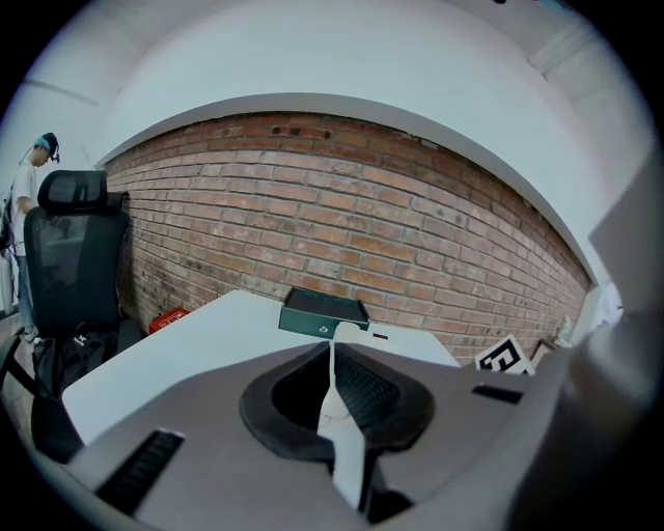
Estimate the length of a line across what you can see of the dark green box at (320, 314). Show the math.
Actual size ≈ 23.4 cm
Endpoints: (282, 307), (367, 324)
Size in the image = √((367 − 282)² + (324 − 307)²) = 87 px
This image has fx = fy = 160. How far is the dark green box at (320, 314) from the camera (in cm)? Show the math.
Depth = focal length × actual size / size in the image = 160 × 23.4 / 87 = 43.0 cm
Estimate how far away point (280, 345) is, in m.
0.35
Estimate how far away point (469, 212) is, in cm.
46.8
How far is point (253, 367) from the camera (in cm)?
6.9
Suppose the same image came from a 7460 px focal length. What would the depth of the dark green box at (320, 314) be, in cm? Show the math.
Depth = focal length × actual size / size in the image = 7460 × 23.4 / 87 = 2006.5 cm
